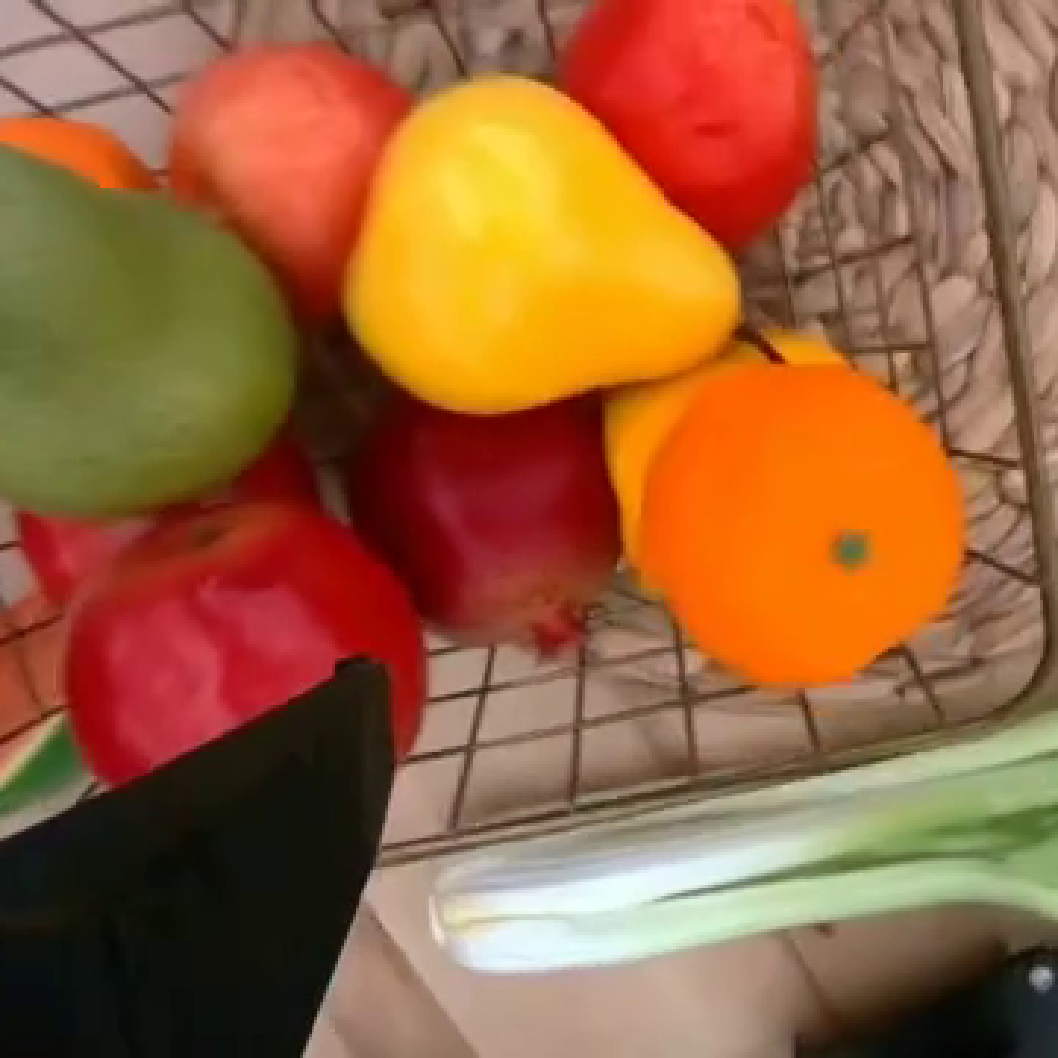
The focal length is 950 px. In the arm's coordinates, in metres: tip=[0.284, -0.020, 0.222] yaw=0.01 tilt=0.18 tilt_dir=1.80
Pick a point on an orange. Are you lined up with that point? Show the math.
Orange: at (797, 512)
Where the gripper would land: (729, 541)
Offset right in the image ≈ 0.014 m
Offset up in the image ≈ 0.006 m
Image right, in the arm's axes = (cos(yaw), sin(yaw)) = (cos(0.01), sin(0.01)) = (1.000, 0.010)
Image up, in the arm's axes = (-sin(yaw), cos(yaw)) = (-0.010, 1.000)
Move = offset right · image right + offset up · image up = 0.014 · (1.000, 0.010) + 0.006 · (-0.010, 1.000) = (0.014, 0.006) m
Target = tip + move = (0.284, -0.020) + (0.014, 0.006) = (0.298, -0.014) m
Length of the move = √(0.014² + 0.006²) = 0.015 m
Lined up (within 0.02 m)? 0.015 < 0.02, so yes
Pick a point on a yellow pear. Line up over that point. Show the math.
Yellow pear: at (521, 248)
Where the gripper would land: (729, 541)
Offset right in the image ≈ -0.044 m
Offset up in the image ≈ 0.060 m
Image right, in the arm's axes = (cos(yaw), sin(yaw)) = (cos(0.01), sin(0.01)) = (1.000, 0.010)
Image up, in the arm's axes = (-sin(yaw), cos(yaw)) = (-0.010, 1.000)
Move = offset right · image right + offset up · image up = -0.044 · (1.000, 0.010) + 0.060 · (-0.010, 1.000) = (-0.045, 0.060) m
Target = tip + move = (0.284, -0.020) + (-0.045, 0.060) = (0.239, 0.040) m
Length of the move = √((-0.045)² + 0.060²) = 0.075 m
Lined up to begin with (within 0.02 m)? 0.075 ≥ 0.02, so no
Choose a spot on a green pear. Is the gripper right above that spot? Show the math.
Green pear: at (80, 327)
Where the gripper would land: (729, 541)
Offset right in the image ≈ -0.128 m
Offset up in the image ≈ 0.043 m
Image right, in the arm's axes = (cos(yaw), sin(yaw)) = (cos(0.01), sin(0.01)) = (1.000, 0.010)
Image up, in the arm's axes = (-sin(yaw), cos(yaw)) = (-0.010, 1.000)
Move = offset right · image right + offset up · image up = -0.128 · (1.000, 0.010) + 0.043 · (-0.010, 1.000) = (-0.128, 0.042) m
Target = tip + move = (0.284, -0.020) + (-0.128, 0.042) = (0.156, 0.022) m
Length of the move = √((-0.128)² + 0.042²) = 0.135 m
Lined up (within 0.02 m)? 0.135 ≥ 0.02, so no
